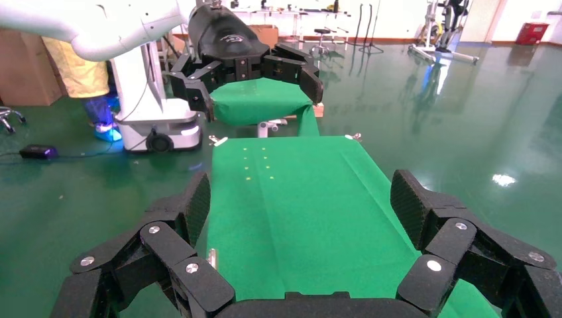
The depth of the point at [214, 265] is 0.62 metres.
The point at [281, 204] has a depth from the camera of 0.80 metres.
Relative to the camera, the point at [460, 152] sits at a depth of 2.12 metres.
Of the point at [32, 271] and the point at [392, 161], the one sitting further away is the point at [392, 161].
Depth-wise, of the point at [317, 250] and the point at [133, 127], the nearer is the point at [317, 250].
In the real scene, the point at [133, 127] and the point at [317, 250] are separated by 1.64 metres, point to point.
